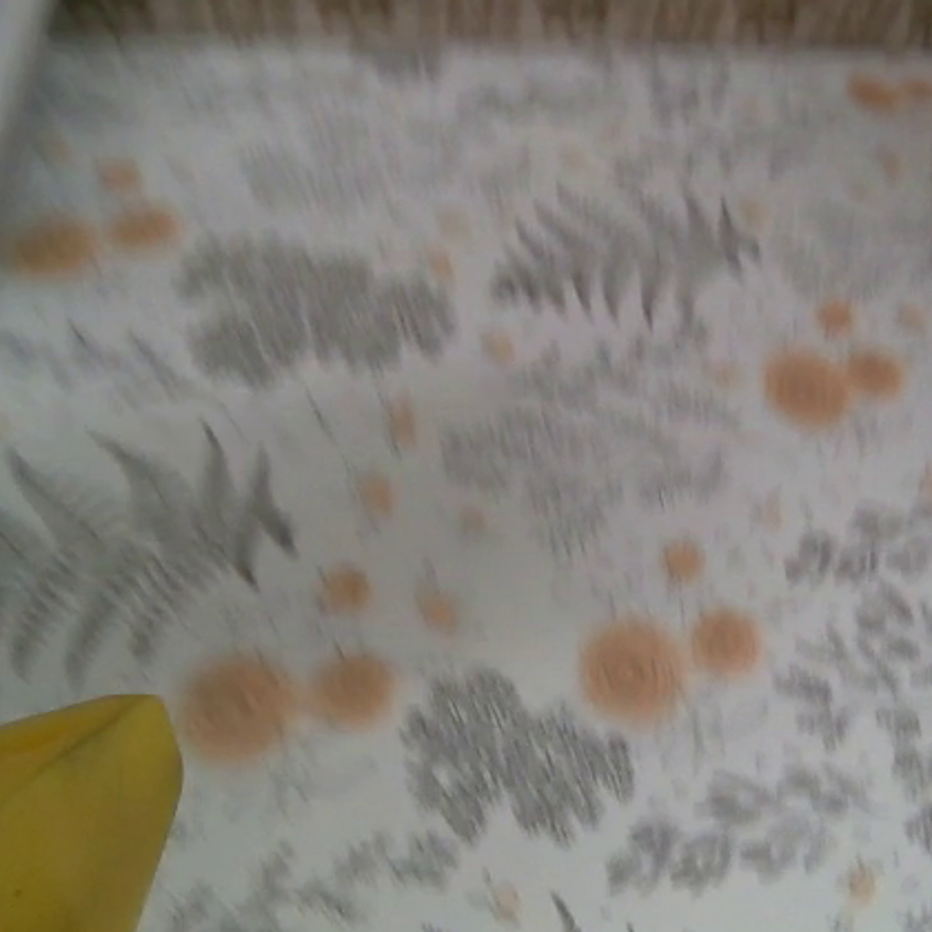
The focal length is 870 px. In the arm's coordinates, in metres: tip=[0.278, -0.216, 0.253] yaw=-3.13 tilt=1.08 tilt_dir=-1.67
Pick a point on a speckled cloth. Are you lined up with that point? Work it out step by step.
Speckled cloth: pixel (598, 482)
Where the gripper would land if it went straight down: (464, 925)
Gap right in the image ≈ 0.046 m
Gap up in the image ≈ 0.169 m
Image right, in the arm's axes = (cos(yaw), sin(yaw)) = (cos(-3.13), sin(-3.13)) = (-1.000, -0.012)
Image up, in the arm's axes = (-sin(yaw), cos(yaw)) = (0.012, -1.000)
Move = gap right * image right + gap up * image up = 0.046 * (-1.000, -0.012) + 0.169 * (0.012, -1.000) = (-0.044, -0.170) m
Target = tip + move = (0.278, -0.216) + (-0.044, -0.170) = (0.234, -0.386) m
Length of the move = sqrt((-0.044)^2 + (-0.170)^2) = 0.176 m
Lined up (within 0.02 m)? 0.176 >= 0.02, so no
